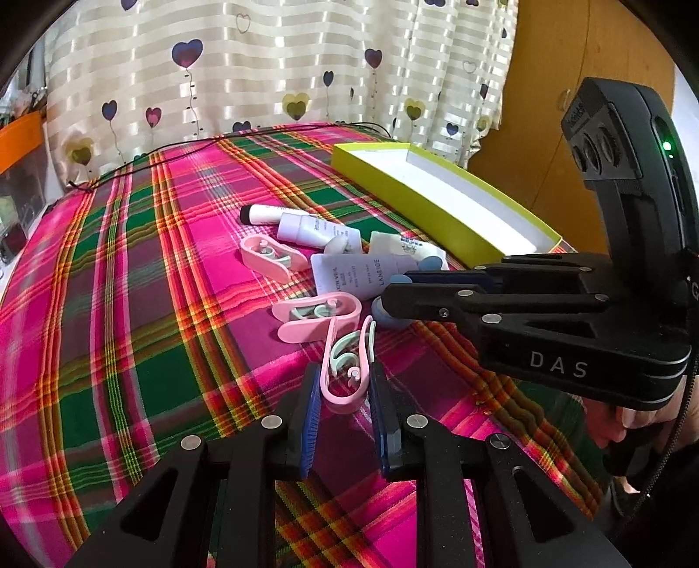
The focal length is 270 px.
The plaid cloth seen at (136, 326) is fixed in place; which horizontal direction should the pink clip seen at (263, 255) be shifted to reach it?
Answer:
left
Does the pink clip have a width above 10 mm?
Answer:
yes
